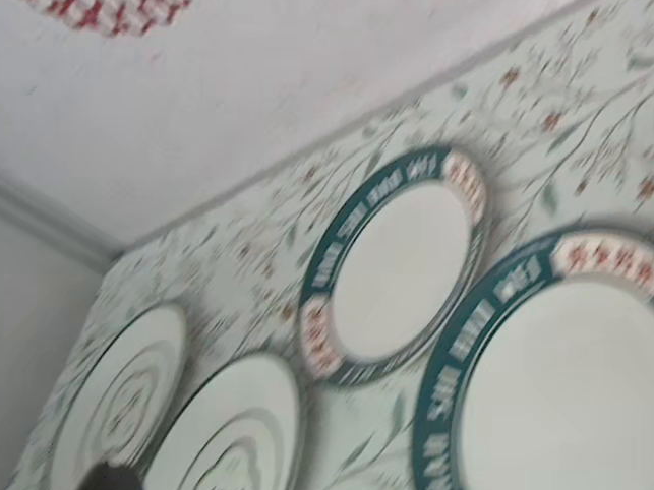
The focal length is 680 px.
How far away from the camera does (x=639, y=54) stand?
43.0cm

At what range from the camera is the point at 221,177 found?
0.855m

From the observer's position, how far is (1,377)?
91.8cm

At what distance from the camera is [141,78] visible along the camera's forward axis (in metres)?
0.749

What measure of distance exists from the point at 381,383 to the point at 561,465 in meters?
0.152

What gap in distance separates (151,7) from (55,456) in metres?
0.397

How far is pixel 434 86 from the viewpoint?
0.606 m

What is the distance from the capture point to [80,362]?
866 mm

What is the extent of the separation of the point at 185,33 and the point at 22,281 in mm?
414

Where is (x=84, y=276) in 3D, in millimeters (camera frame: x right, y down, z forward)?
(-299, 26, 1002)

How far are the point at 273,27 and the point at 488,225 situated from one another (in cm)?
31.0

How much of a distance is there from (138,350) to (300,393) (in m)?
0.280

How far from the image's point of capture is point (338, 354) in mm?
514

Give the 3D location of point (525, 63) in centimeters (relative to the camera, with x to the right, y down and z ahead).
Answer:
(16.0, -13.7, 52.1)

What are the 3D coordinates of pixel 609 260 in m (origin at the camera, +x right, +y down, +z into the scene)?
(0.158, 0.009, 0.363)

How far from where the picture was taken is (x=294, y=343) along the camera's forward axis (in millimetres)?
544

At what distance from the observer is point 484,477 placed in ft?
1.231
